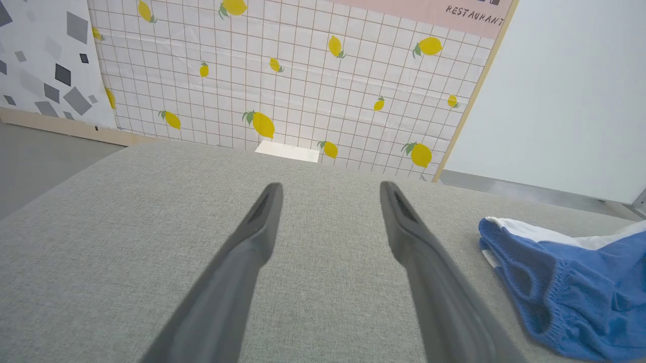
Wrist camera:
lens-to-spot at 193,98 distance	0.858 m
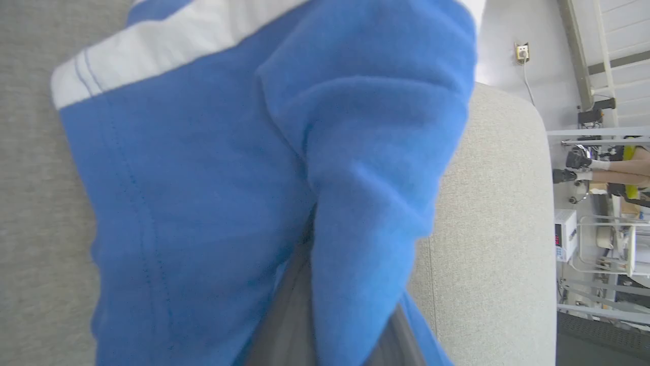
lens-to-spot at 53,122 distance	0.098 m
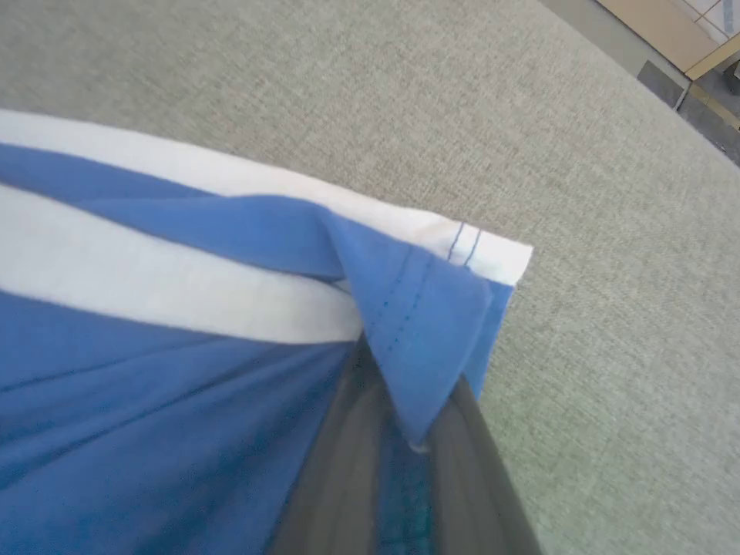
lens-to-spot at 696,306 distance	0.120 m
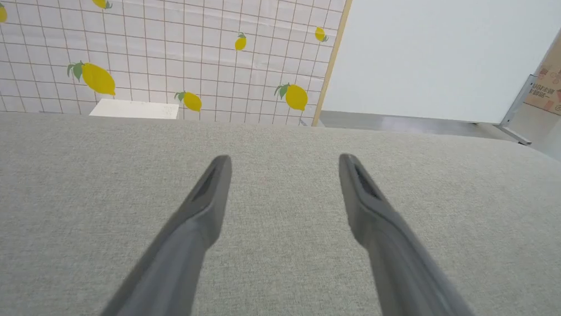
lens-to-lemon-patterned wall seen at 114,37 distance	0.682 m
